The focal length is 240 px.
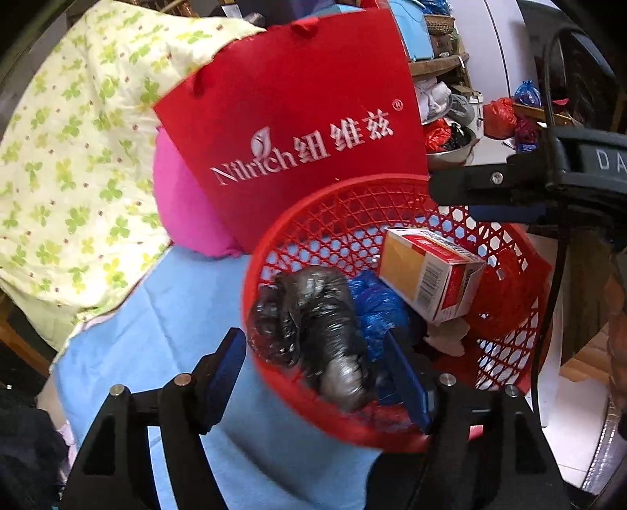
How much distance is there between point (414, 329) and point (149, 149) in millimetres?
872

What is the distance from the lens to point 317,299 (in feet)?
0.55

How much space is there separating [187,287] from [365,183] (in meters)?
0.42

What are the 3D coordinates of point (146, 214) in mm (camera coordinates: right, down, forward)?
(-637, -206, 743)

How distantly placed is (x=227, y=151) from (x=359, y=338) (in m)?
0.27

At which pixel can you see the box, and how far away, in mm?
(426, 274), 152 mm

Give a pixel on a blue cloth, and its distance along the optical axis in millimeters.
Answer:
[188,314], 409 millimeters

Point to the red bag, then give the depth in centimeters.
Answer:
[290,130], 24.5 centimeters

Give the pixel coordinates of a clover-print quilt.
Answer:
(70, 156)

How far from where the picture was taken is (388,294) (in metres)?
0.19

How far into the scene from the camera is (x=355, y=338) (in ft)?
0.48

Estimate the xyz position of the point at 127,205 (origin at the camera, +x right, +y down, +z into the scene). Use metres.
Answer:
(-0.728, -0.249, 0.713)

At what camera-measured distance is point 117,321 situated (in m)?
0.53

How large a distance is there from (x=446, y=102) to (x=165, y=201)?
132.5 cm

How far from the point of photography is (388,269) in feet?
0.64

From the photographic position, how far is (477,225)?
0.19m

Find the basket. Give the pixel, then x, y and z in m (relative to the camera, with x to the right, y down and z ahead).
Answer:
[352, 204], at (0.043, -0.068, 0.248)

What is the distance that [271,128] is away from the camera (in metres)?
0.24

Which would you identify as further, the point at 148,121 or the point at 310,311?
the point at 148,121

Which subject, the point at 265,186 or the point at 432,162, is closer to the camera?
the point at 265,186

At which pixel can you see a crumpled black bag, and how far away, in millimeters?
(313, 321), 154 millimeters

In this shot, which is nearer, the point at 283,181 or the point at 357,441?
the point at 357,441

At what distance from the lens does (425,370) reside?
0.250 ft
